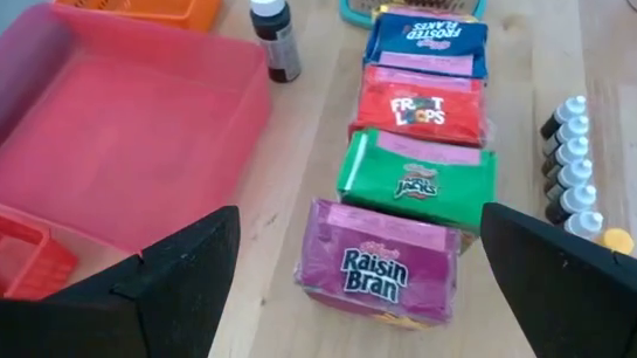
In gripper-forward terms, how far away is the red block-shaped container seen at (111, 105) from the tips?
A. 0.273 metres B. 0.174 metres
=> A
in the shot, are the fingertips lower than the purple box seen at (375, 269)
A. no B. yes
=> A
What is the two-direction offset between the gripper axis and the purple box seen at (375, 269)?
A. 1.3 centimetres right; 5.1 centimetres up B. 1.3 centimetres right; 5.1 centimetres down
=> B
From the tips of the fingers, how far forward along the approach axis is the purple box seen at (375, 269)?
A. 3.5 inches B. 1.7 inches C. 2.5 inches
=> B
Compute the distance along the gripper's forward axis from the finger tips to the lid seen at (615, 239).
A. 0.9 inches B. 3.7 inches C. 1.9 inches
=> B
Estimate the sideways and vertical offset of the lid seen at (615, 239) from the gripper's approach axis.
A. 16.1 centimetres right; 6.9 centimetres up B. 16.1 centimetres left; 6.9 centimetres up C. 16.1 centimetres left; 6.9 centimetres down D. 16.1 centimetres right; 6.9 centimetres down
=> D
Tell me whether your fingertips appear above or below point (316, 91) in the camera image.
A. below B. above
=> A
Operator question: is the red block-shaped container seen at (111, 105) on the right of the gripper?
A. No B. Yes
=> A
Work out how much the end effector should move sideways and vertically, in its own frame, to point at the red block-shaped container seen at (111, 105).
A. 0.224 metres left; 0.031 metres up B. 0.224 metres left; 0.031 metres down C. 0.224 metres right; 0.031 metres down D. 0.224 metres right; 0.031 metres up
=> B
